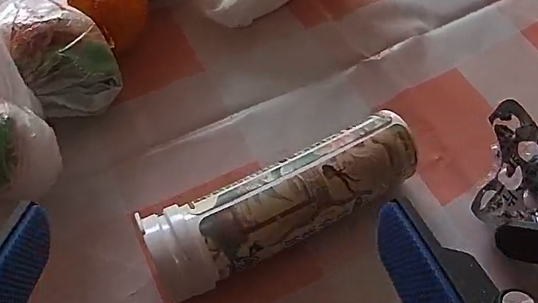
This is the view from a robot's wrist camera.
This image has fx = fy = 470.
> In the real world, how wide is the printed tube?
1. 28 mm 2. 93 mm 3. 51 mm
1
